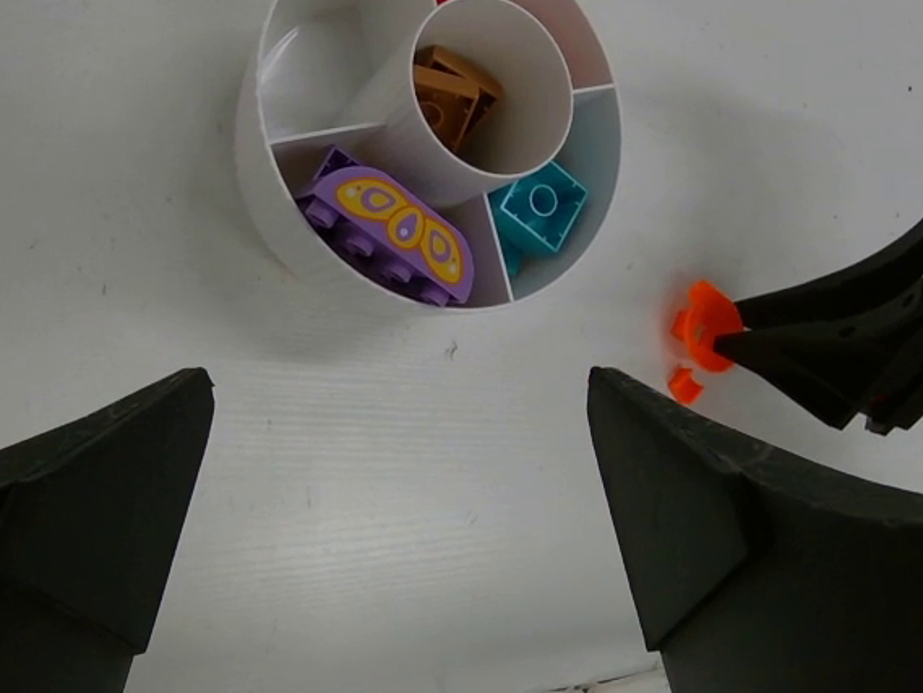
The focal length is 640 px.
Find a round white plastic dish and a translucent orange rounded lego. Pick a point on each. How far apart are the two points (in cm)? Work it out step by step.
Round white plastic dish: pixel (326, 83), depth ~ 29.8 cm
Translucent orange rounded lego: pixel (712, 315), depth ~ 37.6 cm
Offset across the image ~ 24.4 cm
Depth offset = 37.6 - 29.8 = 7.8 cm
Straight-line distance = sqrt(offset across the image**2 + depth offset**2) = sqrt(24.4**2 + 7.8**2) = 25.6 cm
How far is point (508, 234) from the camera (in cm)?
25.8
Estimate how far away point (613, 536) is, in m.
0.366
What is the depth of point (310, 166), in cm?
22.2
